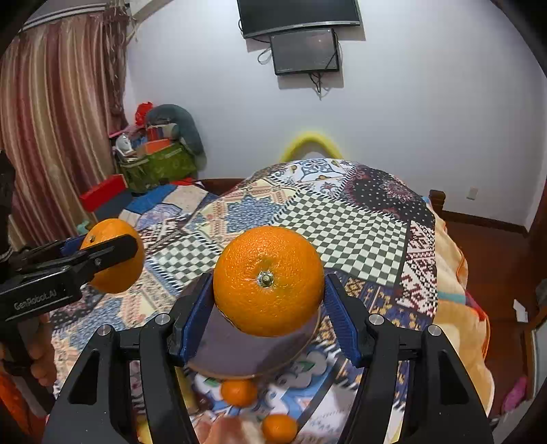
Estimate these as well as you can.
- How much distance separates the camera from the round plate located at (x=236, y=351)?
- approximately 21 cm
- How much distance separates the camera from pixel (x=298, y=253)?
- approximately 10 cm
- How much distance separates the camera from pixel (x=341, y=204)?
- approximately 45 cm
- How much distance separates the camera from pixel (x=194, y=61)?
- approximately 117 cm
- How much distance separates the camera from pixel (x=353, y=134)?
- approximately 116 cm
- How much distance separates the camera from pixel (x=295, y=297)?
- approximately 9 cm
